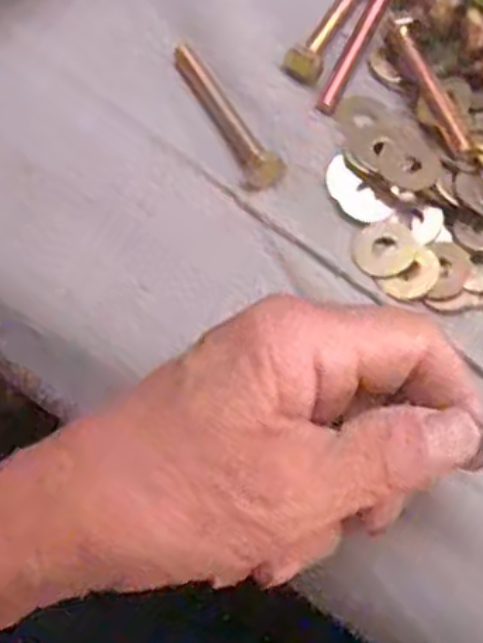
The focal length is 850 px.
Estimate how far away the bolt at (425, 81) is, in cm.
30.4
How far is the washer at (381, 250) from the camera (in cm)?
29.0
